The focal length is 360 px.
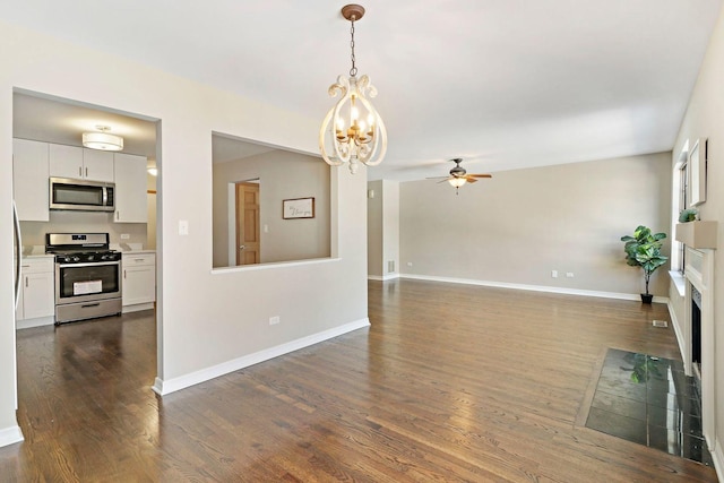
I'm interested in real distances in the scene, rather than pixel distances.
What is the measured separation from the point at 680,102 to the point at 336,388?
4198mm

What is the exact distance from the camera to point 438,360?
3.51 metres

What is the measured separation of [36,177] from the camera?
15.7ft

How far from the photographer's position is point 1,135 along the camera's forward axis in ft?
6.94

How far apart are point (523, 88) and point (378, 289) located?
514 cm

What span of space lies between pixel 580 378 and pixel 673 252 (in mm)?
4113

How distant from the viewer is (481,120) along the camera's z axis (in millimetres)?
4082

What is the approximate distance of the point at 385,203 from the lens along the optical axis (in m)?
8.98

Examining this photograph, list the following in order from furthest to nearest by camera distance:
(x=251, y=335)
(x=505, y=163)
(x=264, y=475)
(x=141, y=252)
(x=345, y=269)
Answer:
(x=505, y=163)
(x=141, y=252)
(x=345, y=269)
(x=251, y=335)
(x=264, y=475)

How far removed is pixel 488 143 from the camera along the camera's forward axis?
5180 mm

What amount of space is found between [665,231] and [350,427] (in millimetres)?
6472

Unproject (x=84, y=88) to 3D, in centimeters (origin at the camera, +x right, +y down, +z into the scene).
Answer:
(-187, -103, 243)

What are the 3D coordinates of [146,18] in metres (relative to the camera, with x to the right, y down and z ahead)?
(-1.25, -1.30, 2.10)

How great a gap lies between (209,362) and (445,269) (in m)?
6.41

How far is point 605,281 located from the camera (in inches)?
258

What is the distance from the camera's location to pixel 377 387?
2.92 m

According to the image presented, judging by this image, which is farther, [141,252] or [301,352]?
[141,252]

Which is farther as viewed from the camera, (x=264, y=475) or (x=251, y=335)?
(x=251, y=335)

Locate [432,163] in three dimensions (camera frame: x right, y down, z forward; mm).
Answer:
(1337, -1476, 6805)

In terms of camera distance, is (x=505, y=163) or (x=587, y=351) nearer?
(x=587, y=351)

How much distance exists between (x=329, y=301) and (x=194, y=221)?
6.06ft

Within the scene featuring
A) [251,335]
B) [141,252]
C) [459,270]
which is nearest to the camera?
[251,335]

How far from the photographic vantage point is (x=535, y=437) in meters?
2.22
